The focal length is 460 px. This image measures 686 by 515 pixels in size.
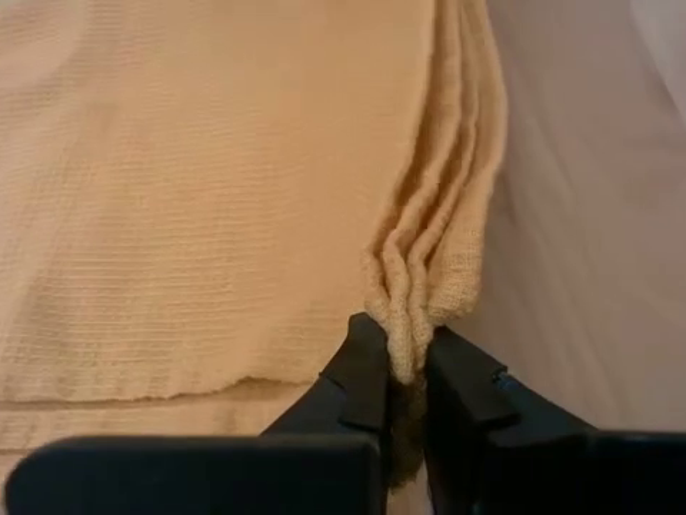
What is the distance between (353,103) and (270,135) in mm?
37

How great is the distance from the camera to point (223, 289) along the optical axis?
167 mm

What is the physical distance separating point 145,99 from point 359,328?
0.168m

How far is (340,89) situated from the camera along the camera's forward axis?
19.8 cm

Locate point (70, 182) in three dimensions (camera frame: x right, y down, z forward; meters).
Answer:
(-0.112, -0.031, 0.192)

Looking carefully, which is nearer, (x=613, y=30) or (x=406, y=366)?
(x=406, y=366)

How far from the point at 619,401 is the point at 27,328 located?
198mm

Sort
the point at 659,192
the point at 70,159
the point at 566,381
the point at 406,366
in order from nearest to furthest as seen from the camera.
the point at 406,366
the point at 566,381
the point at 659,192
the point at 70,159

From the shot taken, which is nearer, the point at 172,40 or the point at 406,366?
the point at 406,366

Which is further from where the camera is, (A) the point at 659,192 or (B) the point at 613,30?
(B) the point at 613,30

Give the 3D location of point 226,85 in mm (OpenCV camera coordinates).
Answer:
(-52, -77, 209)

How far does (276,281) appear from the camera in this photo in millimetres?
166

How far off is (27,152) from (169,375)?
0.122m

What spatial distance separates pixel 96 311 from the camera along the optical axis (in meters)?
0.167

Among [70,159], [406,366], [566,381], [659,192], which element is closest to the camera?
[406,366]

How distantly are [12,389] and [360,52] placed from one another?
7.29 inches

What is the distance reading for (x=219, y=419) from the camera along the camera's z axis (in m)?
0.148

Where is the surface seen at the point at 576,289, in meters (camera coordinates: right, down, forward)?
(0.081, 0.011, 0.159)

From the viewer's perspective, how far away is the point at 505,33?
0.218 metres

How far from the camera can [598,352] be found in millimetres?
148

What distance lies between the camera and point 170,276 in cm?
17.2

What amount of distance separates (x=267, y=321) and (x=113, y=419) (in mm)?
59

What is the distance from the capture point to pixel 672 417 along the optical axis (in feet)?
0.449
